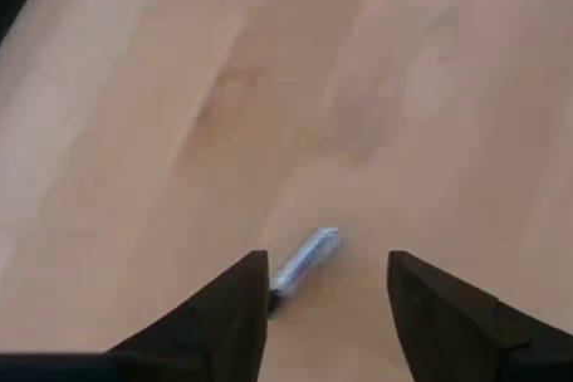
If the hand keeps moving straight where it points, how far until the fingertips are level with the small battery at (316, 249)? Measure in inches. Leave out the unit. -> 2.0
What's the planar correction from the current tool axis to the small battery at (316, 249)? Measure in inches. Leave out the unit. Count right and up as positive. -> [-0.2, -0.8]
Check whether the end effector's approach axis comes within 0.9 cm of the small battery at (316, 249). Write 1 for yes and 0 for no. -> 0
